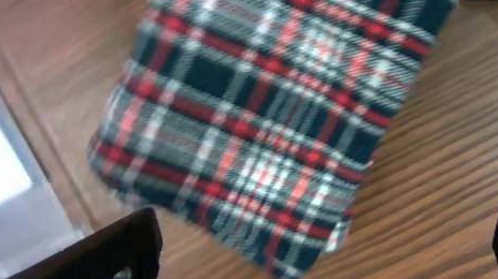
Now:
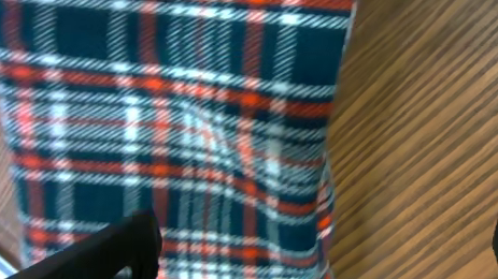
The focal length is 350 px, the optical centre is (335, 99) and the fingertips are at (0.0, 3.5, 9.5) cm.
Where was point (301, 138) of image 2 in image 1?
[407, 64]
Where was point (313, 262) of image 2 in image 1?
[358, 180]
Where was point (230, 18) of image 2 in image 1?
out of view
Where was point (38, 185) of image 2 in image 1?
[167, 45]
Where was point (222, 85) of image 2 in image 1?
[357, 13]
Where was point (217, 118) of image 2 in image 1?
[344, 35]
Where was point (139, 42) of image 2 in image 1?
out of view
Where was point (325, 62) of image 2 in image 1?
[438, 19]
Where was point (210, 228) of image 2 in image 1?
[291, 125]
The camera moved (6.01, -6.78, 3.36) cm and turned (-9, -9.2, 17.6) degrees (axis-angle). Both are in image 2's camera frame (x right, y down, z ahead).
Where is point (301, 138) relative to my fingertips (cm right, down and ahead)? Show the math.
Same point in image 1: (407, 64)
Lens distortion: small
With the camera's turn undone = (407, 64) rotated by (9, 9.2, -17.6) degrees = (447, -26)
Shift in y = -26 - 138 = -164 px
Pixels from centre = -26 - 99 = -125 px
Depth = (focal length × move down - pixels from centre × move ahead) / shift = (350 × (-6.78) - (-125) × 3.36) / (-164) = (-2373 - (-420)) / (-164) = -1953 / (-164) = 11.9 cm
Right of the camera = (x - centre x) × depth / focal length = (301 - 335) × 11.9 / 350 = -1.2 cm
Down from the camera = (y - centre y) × depth / focal length = (138 - 99) × 11.9 / 350 = 1.3 cm
Offset = (right, down, depth) - fingertips = (-1.2, 1.3, 11.9) - (0.0, 3.5, 9.5) = (-1.2, -2.2, 2.4) cm
Would closing now pinch that exact spot? no
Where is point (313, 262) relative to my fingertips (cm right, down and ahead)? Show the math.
Same point in image 1: (358, 180)
Lens distortion: small
With the camera's turn undone = (358, 180) rotated by (9, 9.2, -17.6) degrees = (429, 106)
Shift in y = 106 - 262 = -156 px
Pixels from centre = 106 - 99 = 7 px
Depth = (focal length × move down - pixels from centre × move ahead) / shift = (350 × (-6.78) - 7 × 3.36) / (-156) = (-2373 - 23.52) / (-156) = -2396.52 / (-156) = 15.4 cm
Right of the camera = (x - centre x) × depth / focal length = (313 - 335) × 15.4 / 350 = -1.0 cm
Down from the camera = (y - centre y) × depth / focal length = (262 - 99) × 15.4 / 350 = 7.2 cm
Offset = (right, down, depth) - fingertips = (-1.0, 7.2, 15.4) - (0.0, 3.5, 9.5) = (-1.0, 3.7, 5.9) cm
Would closing now pinch that exact spot? no
